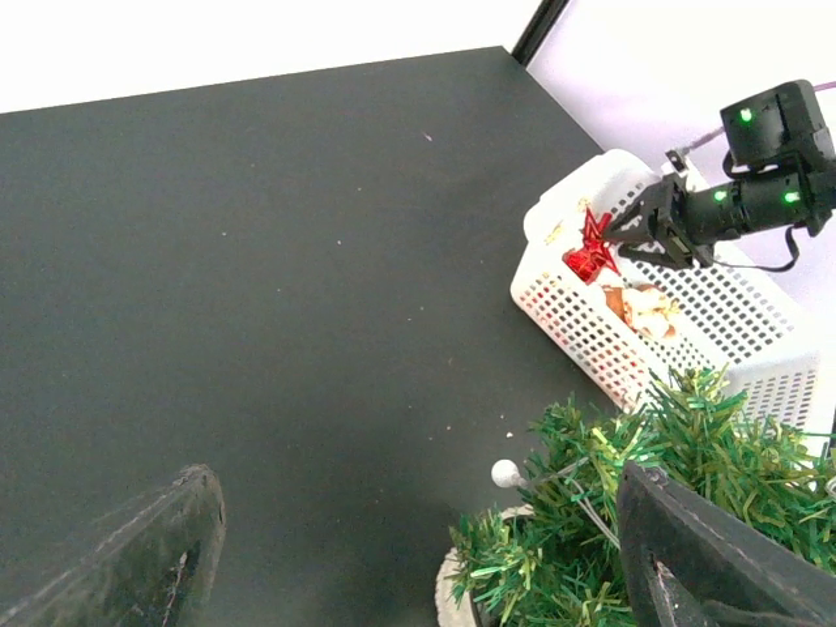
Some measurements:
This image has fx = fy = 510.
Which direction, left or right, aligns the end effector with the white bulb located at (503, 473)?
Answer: Right.
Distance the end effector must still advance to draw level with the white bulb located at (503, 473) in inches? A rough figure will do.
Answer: 6 inches.
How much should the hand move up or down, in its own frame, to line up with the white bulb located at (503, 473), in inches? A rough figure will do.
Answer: 5 inches down.
